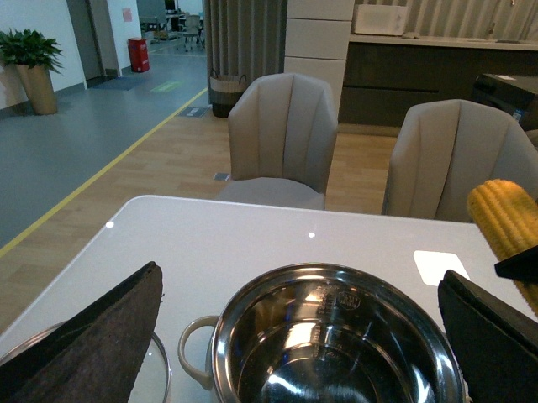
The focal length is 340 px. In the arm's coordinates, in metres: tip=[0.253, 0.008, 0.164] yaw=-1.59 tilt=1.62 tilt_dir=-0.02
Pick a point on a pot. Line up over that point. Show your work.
Pot: at (337, 278)
Where the gripper would land: below the picture
Offset right in the picture ~ 0.083 m
Offset up in the picture ~ 0.241 m
Picture right, in the arm's axes = (cos(yaw), sin(yaw)) = (cos(-1.59), sin(-1.59)) = (-0.019, -1.000)
Picture up, in the arm's axes = (-sin(yaw), cos(yaw)) = (1.000, -0.019)
Move = offset right * picture right + offset up * picture up = 0.083 * (-0.019, -1.000) + 0.241 * (1.000, -0.019) = (0.239, -0.088) m
New position = tip + move = (0.253, 0.008) + (0.239, -0.088) = (0.492, -0.080) m
Distance to move = sqrt(0.239**2 + (-0.088)**2) = 0.255 m
Lined up already (within 0.02 m)? 0.255 >= 0.02, so no
